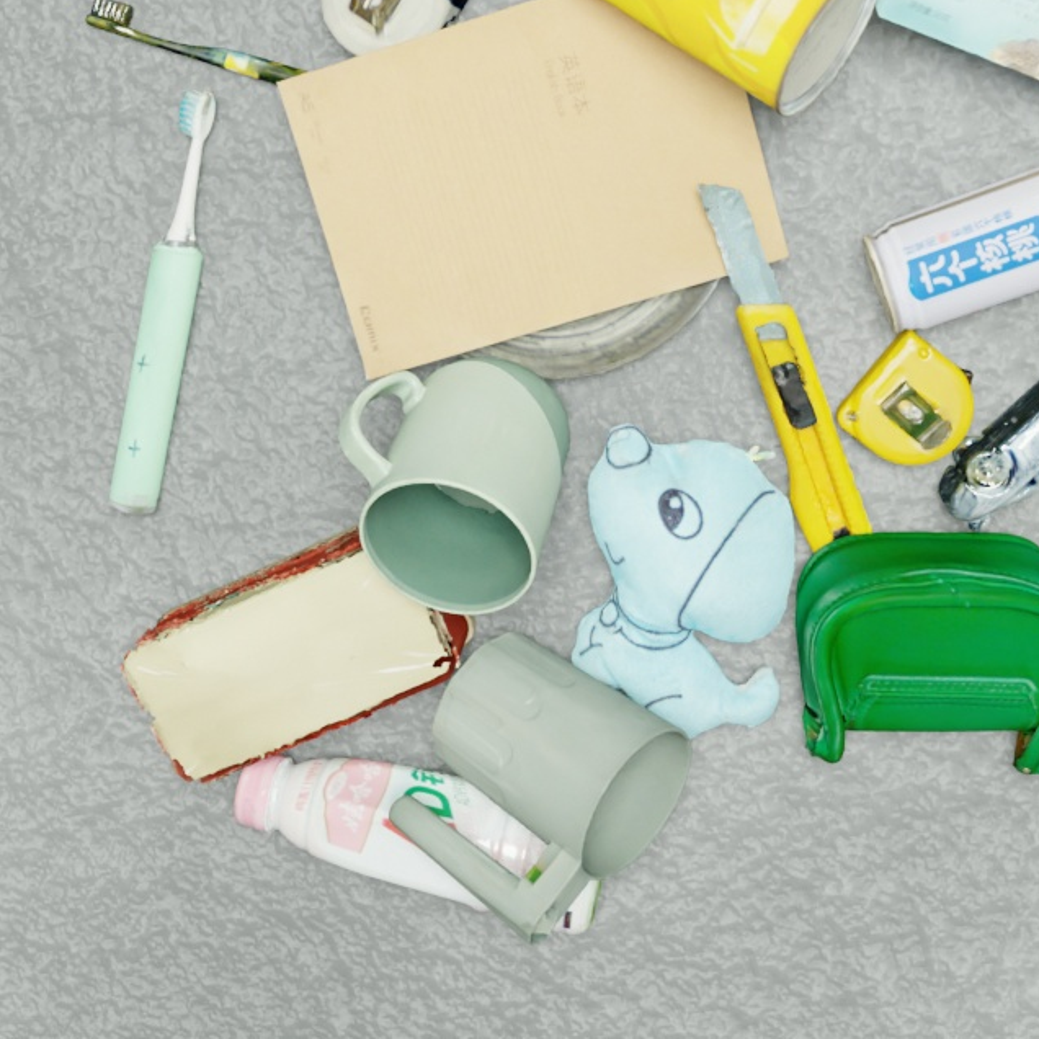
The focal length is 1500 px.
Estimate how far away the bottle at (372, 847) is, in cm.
79.3
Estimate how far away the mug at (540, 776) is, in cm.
73.5
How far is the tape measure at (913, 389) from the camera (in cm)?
72.1
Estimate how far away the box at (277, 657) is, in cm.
77.7
